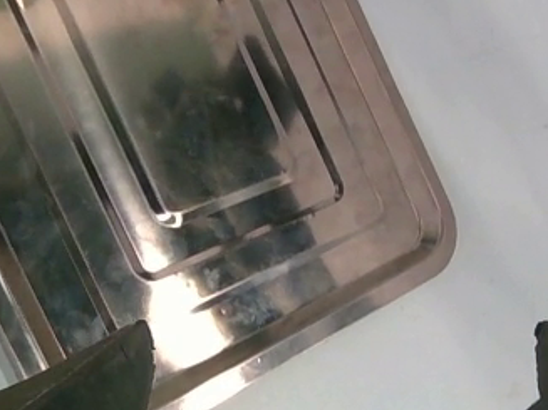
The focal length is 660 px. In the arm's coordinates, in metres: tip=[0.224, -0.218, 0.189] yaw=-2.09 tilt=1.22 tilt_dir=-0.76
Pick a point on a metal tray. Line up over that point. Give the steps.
Metal tray: pixel (148, 111)
Where the gripper would land: (134, 389)
Error right in the picture ≈ -0.004 m
Error up in the picture ≈ 0.138 m
Picture right, in the arm's axes = (cos(yaw), sin(yaw)) = (cos(-2.09), sin(-2.09)) = (-0.496, -0.868)
Picture up, in the arm's axes = (-sin(yaw), cos(yaw)) = (0.868, -0.496)
Move = error right * picture right + error up * picture up = -0.004 * (-0.496, -0.868) + 0.138 * (0.868, -0.496) = (0.122, -0.065) m
New position = tip + move = (0.224, -0.218) + (0.122, -0.065) = (0.346, -0.283) m
Distance to move = sqrt(0.122^2 + (-0.065)^2) = 0.138 m
Lined up already (within 0.02 m)? 0.138 >= 0.02, so no
